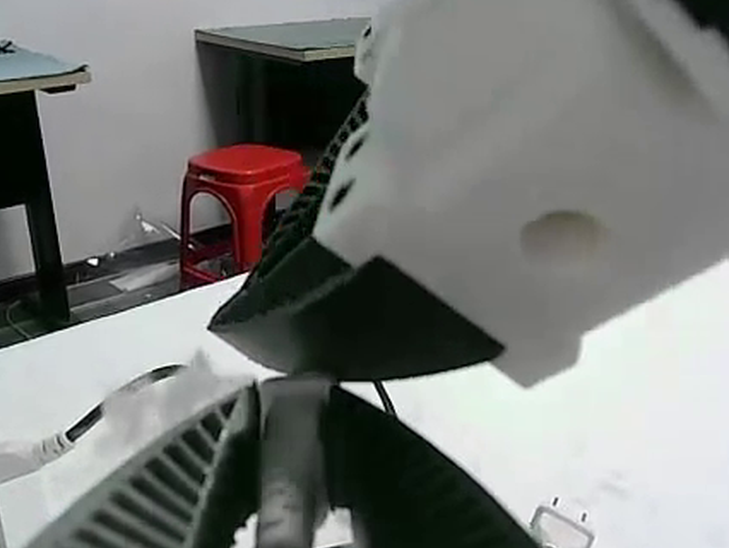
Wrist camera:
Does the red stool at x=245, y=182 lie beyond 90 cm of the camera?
yes
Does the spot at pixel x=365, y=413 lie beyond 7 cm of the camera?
yes
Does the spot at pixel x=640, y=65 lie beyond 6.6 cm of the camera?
yes
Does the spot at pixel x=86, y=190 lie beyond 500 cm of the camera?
no
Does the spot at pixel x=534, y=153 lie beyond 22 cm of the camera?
no
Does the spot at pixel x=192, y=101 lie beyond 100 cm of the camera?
yes
